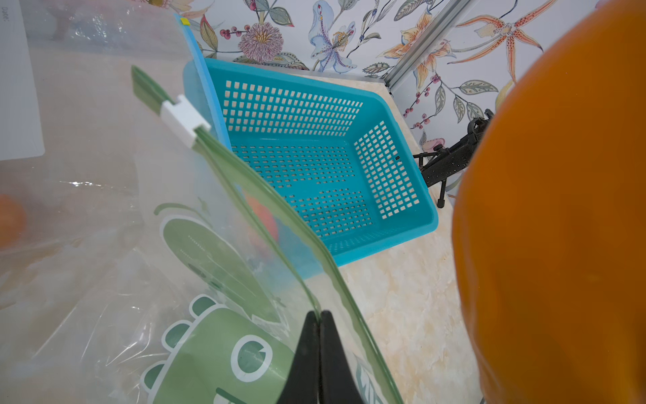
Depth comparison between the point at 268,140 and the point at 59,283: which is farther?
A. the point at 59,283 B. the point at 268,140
B
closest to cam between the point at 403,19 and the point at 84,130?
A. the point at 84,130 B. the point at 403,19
A
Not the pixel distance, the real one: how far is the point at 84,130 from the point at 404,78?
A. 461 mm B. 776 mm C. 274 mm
B
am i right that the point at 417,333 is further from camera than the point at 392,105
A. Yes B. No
B
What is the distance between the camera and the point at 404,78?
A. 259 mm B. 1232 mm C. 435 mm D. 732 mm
D
